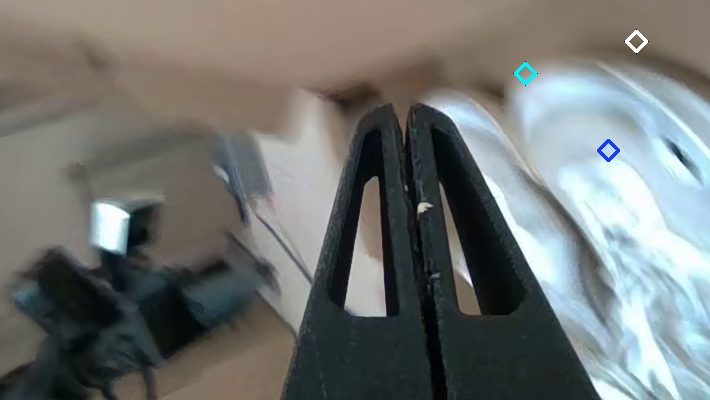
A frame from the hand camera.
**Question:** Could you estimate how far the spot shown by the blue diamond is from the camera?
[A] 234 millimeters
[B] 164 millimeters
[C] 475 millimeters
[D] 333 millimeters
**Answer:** [D]

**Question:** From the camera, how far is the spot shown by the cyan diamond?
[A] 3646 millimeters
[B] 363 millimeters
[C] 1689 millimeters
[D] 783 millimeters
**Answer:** [B]

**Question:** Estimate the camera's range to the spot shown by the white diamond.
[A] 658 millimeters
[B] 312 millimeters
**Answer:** [B]

